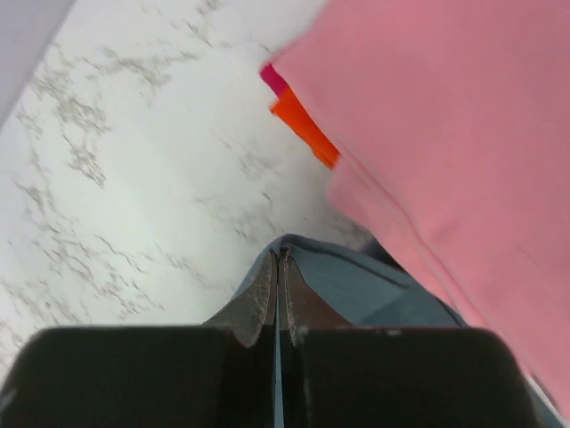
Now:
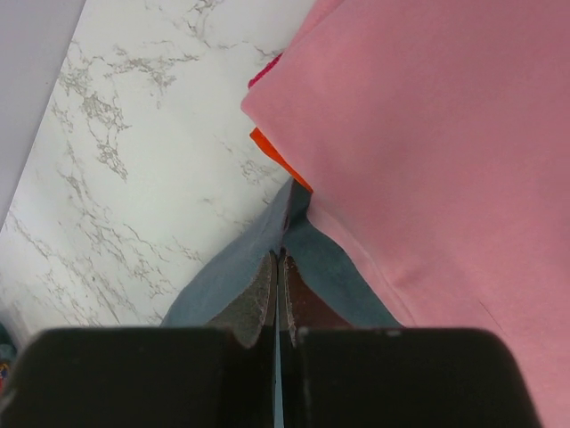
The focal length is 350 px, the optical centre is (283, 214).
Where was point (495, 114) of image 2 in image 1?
[522, 62]
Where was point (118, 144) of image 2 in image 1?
[98, 148]
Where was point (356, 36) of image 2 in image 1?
[391, 0]
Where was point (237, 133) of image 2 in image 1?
[237, 128]
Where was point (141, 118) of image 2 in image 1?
[127, 119]
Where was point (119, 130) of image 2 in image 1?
[101, 134]
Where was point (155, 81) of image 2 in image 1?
[147, 81]
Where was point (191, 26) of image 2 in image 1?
[191, 26]
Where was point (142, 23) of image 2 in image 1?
[138, 25]
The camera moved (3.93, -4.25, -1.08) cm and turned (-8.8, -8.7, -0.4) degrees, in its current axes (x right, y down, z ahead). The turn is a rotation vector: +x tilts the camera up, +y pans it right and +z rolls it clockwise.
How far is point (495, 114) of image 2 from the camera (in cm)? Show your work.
Same point in image 1: (522, 62)
Lens distortion: small
Without the rotation = (522, 62) rotated by (8.8, 8.7, 0.4) degrees = (640, -32)
Shift in y = -32 - 114 = -146 px
Pixels from centre = -32 - 214 = -246 px
Depth = (focal length * move down - pixels from centre * move ahead) / shift = (350 * (-4.25) - (-246) * (-1.08)) / (-146) = (-1487.5 - 265.68) / (-146) = -1753.18 / (-146) = 12.0 cm
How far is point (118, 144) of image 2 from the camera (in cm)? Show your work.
Same point in image 1: (98, 148)
Lens distortion: small
Without the rotation = (98, 148) rotated by (8.8, 8.7, 0.4) degrees = (156, 95)
Shift in y = 95 - 144 = -49 px
Pixels from centre = 95 - 214 = -119 px
Depth = (focal length * move down - pixels from centre * move ahead) / shift = (350 * (-4.25) - (-119) * (-1.08)) / (-49) = (-1487.5 - 128.52) / (-49) = -1616.02 / (-49) = 33.0 cm
